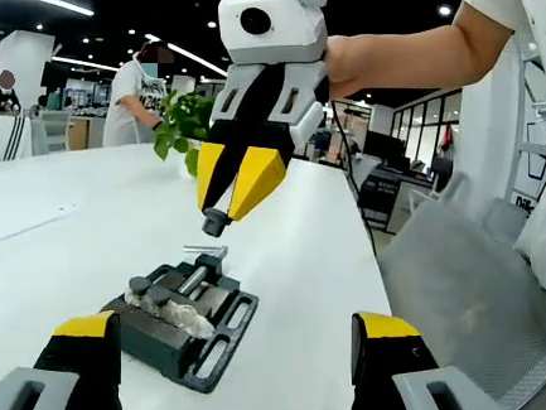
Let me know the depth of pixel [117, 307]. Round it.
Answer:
19cm
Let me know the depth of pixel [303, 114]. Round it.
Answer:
17cm
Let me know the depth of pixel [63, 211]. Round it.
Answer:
41cm
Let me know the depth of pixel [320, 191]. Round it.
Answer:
105cm
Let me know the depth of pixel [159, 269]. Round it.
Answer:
32cm
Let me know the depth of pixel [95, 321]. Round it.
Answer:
8cm
